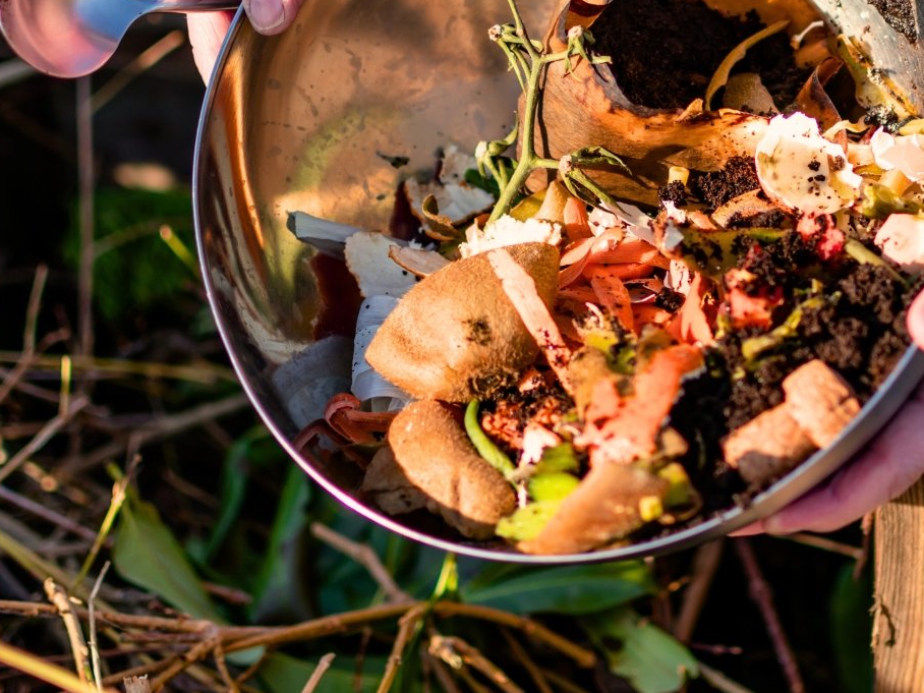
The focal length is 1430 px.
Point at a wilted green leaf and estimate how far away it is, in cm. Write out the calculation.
Location: (560, 587)
Opposite edges: (462, 592), (652, 584)
Apparent size = sqrt((652 - 462)^2 + (592 - 584)^2) = 190 px
Physical size: about 7.9 cm
Depth = focal length * physical size / apparent size = 1430 * 7.9 / 190 = 59.5 cm
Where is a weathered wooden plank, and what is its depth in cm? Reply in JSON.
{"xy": [906, 592], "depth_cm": 44.6}
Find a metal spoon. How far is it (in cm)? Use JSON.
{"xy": [80, 10], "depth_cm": 45.2}
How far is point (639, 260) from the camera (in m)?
0.449
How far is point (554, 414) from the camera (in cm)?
41.2
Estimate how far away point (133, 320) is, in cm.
82.9
